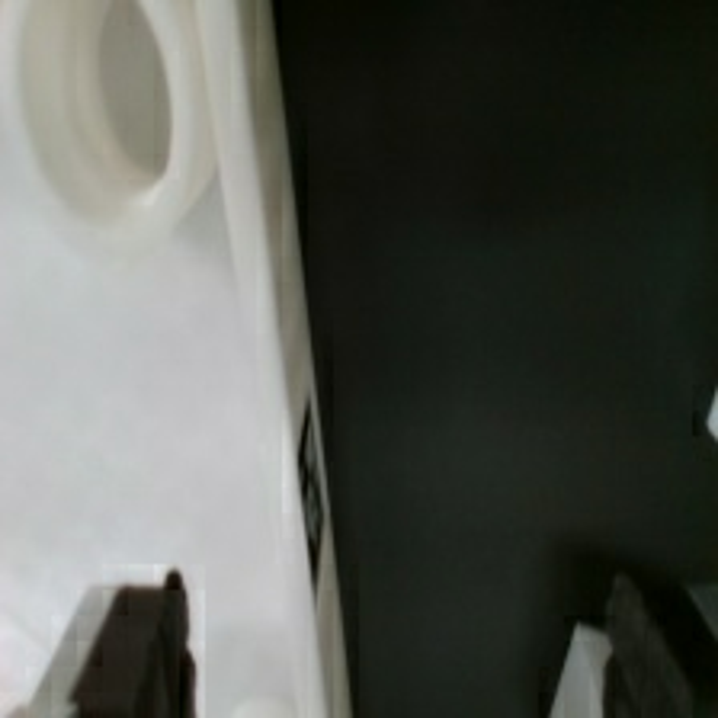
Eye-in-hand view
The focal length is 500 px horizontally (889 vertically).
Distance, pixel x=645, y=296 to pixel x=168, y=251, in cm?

11.4

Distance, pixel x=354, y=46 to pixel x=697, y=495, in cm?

11.0

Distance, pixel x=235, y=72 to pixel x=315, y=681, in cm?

7.5

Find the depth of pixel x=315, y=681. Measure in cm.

11.4

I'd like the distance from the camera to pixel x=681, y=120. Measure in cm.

11.4

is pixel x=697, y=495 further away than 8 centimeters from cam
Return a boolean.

True

